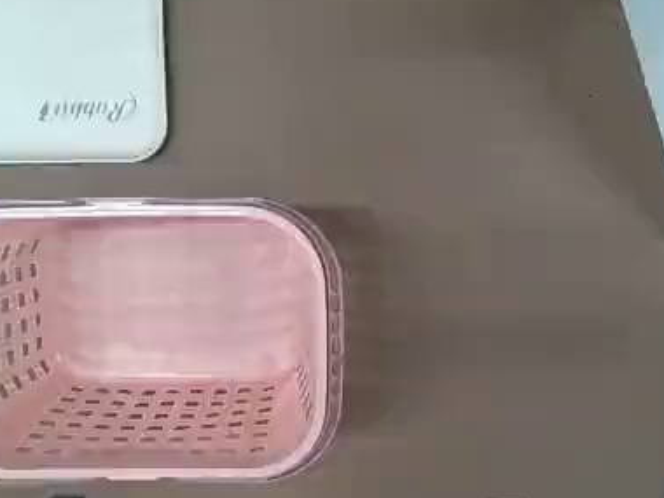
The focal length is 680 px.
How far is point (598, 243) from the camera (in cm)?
62.6
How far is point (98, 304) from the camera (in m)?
0.627
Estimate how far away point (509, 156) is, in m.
0.612
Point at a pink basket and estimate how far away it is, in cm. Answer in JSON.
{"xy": [96, 338], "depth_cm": 63.3}
